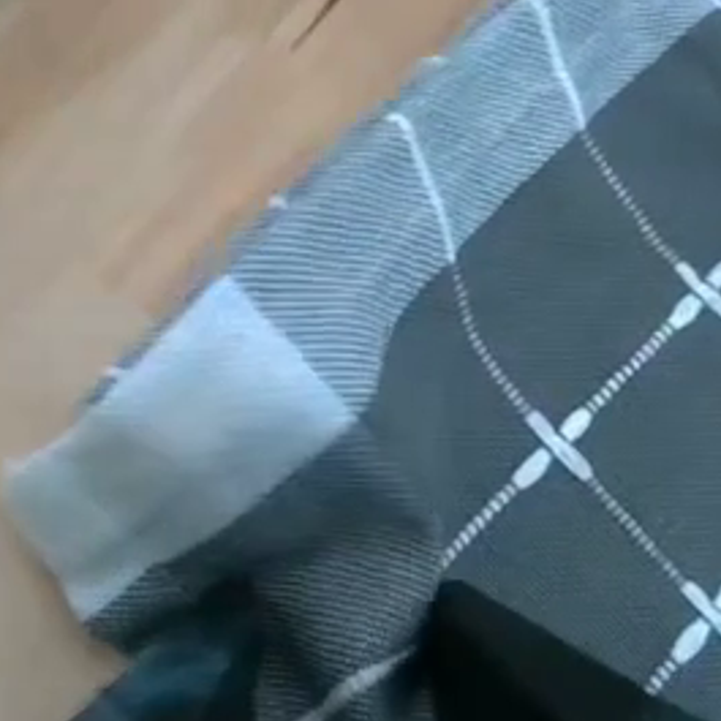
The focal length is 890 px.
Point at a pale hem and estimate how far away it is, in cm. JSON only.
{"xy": [178, 439], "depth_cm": 10.5}
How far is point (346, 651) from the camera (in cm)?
10.3
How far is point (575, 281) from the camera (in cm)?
12.2
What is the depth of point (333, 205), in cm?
11.5
